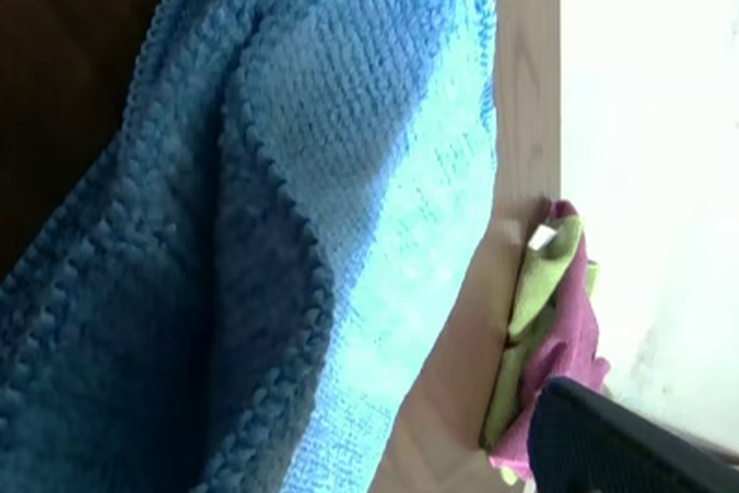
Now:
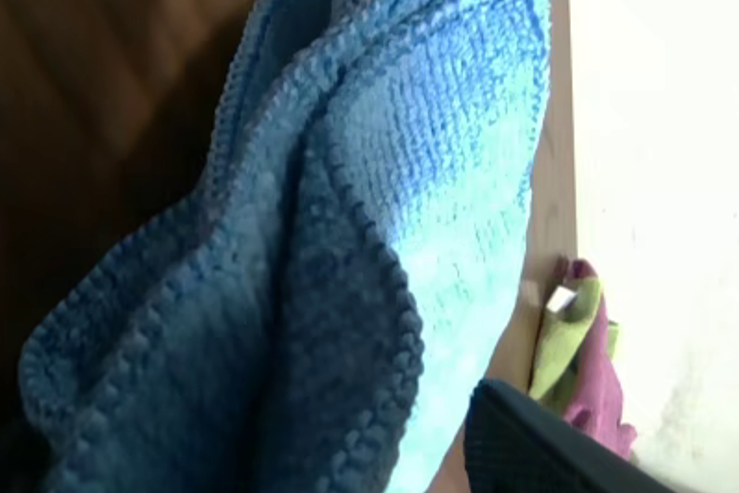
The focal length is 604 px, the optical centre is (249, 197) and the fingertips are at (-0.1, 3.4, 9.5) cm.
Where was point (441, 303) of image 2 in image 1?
[406, 227]
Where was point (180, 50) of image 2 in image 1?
out of view
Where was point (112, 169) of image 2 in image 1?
[92, 70]
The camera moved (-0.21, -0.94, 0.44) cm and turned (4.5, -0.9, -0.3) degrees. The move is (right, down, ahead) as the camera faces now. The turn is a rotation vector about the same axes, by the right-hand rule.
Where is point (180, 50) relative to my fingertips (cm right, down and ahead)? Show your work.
Match in image 1: out of view, so can't triangulate
Depth ≈ 10.7 cm
Right of the camera = (x - centre x) · depth / focal length = (180 - 249) · 10.7 / 604 = -1.2 cm
Down from the camera = (y - centre y) · depth / focal length = (50 - 197) · 10.7 / 604 = -2.6 cm
Offset = (right, down, depth) - fingertips = (-1.2, -2.6, 10.7) - (-0.1, 3.4, 9.5) = (-1.1, -6.0, 1.2) cm
Would the fingertips close on that exact spot? no
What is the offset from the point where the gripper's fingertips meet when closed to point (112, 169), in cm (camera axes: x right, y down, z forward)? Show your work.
Match in image 1: (92, 70)
Lens distortion: small
Corrected for the turn = (92, 70) rotated by (-4.5, 0.9, 0.3) degrees = (105, 118)
Shift in y = 118 - 169 = -51 px
Pixels from centre = 118 - 197 = -79 px
Depth = (focal length · move down - pixels from centre · move ahead) / shift = (604 · (-0.94) - (-79) · 0.44) / (-51) = (-567.76 - (-34.76)) / (-51) = -533 / (-51) = 10.5 cm
Right of the camera = (x - centre x) · depth / focal length = (112 - 249) · 10.5 / 604 = -2.4 cm
Down from the camera = (y - centre y) · depth / focal length = (169 - 197) · 10.5 / 604 = -0.5 cm
Offset = (right, down, depth) - fingertips = (-2.4, -0.5, 10.5) - (-0.1, 3.4, 9.5) = (-2.3, -3.9, 1.0) cm
Would the fingertips close on that exact spot? no
